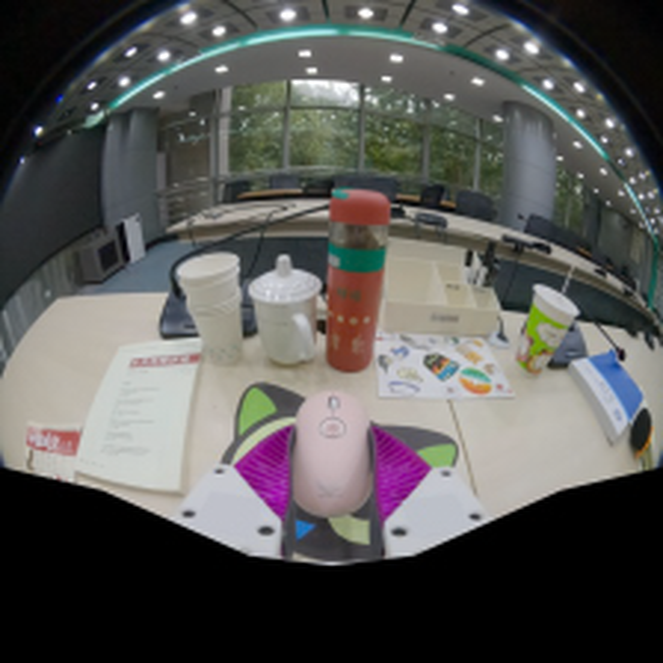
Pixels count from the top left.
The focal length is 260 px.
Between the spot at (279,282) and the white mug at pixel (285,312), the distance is 0.04 m.
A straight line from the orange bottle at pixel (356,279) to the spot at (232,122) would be 5.22 m long.
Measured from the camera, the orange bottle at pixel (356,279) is 0.27 m away.
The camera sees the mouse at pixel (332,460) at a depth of 0.13 m.
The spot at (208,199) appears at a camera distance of 3.96 m.
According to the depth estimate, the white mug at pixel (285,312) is 0.29 m from the camera.
